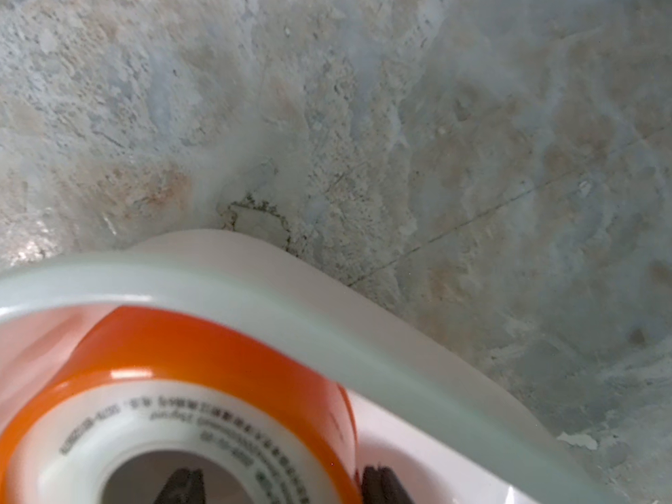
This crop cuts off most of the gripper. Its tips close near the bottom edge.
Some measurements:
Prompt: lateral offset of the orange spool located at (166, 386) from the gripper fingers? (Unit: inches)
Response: left 0.7 inches

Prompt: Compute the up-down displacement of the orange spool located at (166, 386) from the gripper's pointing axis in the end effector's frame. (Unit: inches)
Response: up 1.4 inches

